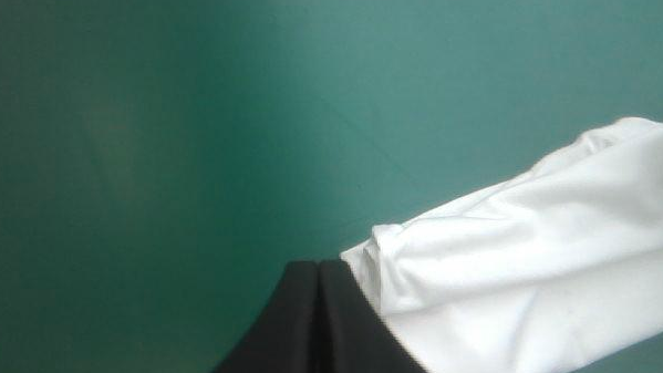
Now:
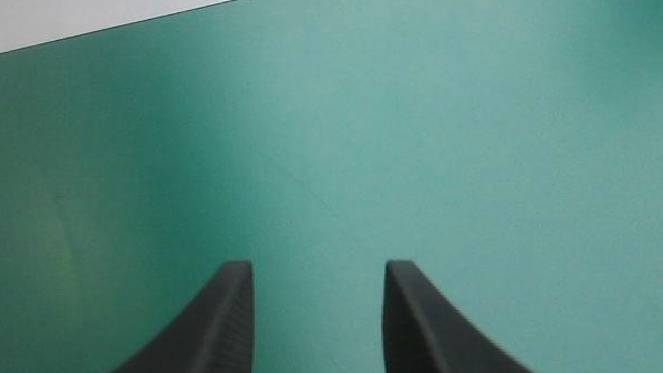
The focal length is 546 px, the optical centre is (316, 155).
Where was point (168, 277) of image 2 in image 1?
[220, 248]
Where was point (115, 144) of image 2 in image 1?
[155, 84]
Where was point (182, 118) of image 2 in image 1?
[231, 54]
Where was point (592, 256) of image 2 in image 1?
out of view
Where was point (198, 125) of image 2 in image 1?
[251, 63]
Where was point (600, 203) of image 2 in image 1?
out of view
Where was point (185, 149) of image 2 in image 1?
[236, 94]
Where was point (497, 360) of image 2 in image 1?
on the gripper
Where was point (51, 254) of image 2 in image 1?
[87, 214]
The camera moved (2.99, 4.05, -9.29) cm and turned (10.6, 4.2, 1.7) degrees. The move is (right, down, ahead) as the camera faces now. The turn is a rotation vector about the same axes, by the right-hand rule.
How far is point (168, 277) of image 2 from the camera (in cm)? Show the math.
Match in image 1: (220, 248)
Lens distortion: small
Without the rotation = (220, 248) rotated by (-10.6, -4.2, -1.7) degrees = (176, 363)
Disparity in y = 363 - 277 = 86 px
Pixels from centre = 363 - 155 = 208 px
Depth = (focal length * move down - pixels from centre * move ahead) / disparity = (546 * 4.05 - 208 * (-9.29)) / 86 = (2211.3 - (-1932.32)) / 86 = 4143.62 / 86 = 48.2 cm
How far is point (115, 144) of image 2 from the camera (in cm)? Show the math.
Match in image 1: (155, 84)
Lens distortion: small
Without the rotation = (155, 84) rotated by (-10.6, -4.2, -1.7) degrees = (111, 190)
Disparity in y = 190 - 144 = 46 px
Pixels from centre = 190 - 155 = 35 px
Depth = (focal length * move down - pixels from centre * move ahead) / disparity = (546 * 4.05 - 35 * (-9.29)) / 46 = (2211.3 - (-325.15)) / 46 = 2536.45 / 46 = 55.1 cm
